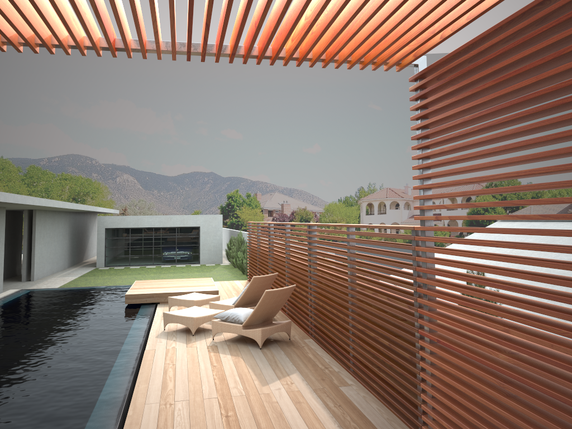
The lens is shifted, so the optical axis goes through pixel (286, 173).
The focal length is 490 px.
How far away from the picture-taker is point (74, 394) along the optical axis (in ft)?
17.2

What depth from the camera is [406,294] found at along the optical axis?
4.37 m

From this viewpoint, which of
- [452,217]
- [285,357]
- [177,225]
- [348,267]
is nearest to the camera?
[452,217]

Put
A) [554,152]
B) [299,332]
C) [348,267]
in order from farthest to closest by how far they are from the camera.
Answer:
[299,332]
[348,267]
[554,152]

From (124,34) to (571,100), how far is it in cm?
274

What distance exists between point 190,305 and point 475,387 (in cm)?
687

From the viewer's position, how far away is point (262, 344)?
23.6ft

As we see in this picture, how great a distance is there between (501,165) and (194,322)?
235 inches

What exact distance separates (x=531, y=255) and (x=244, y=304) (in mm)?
7824

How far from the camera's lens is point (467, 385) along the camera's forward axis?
11.5 ft

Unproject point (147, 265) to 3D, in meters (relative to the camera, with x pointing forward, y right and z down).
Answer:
(27.38, -7.70, 5.10)

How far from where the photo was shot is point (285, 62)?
157 inches

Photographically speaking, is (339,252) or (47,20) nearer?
(47,20)

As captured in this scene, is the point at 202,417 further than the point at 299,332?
No

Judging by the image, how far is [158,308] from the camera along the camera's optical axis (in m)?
10.3

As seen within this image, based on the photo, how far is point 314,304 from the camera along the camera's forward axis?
7.38 metres

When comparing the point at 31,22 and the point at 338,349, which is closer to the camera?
the point at 31,22

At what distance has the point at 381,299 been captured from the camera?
5125 mm

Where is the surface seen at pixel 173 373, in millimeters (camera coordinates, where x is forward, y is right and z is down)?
(5893, -1344, 2392)

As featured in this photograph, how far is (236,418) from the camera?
454cm

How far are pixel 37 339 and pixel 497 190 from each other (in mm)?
7383

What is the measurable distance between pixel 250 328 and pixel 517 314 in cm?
492

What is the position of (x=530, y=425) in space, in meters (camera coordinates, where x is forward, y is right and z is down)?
(2.81, 1.39, 1.44)
